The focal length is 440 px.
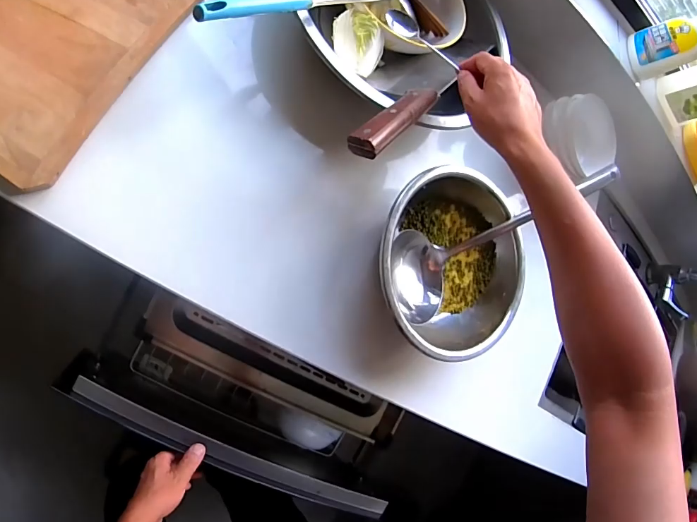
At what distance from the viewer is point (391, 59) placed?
21.02 inches

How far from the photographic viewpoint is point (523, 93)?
15.07 inches

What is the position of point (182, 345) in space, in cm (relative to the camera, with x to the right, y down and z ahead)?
(-24.0, 12.6, 59.7)

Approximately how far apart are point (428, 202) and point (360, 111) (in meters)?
0.144

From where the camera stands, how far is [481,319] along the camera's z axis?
545 millimetres

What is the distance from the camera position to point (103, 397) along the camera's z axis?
479 millimetres

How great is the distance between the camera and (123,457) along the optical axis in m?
0.900

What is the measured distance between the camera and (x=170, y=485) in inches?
17.84

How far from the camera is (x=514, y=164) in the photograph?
0.374m

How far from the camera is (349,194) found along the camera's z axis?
527mm

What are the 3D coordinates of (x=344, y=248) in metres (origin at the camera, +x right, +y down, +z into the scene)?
(-0.005, -0.014, 0.514)

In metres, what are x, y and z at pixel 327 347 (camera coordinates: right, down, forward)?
(-0.022, 0.099, 0.493)

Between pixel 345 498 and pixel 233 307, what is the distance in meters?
0.408

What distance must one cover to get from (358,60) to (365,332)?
1.055ft

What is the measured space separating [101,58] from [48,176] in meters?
0.143

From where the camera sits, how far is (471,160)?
0.767 meters

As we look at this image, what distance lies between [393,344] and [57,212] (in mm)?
422
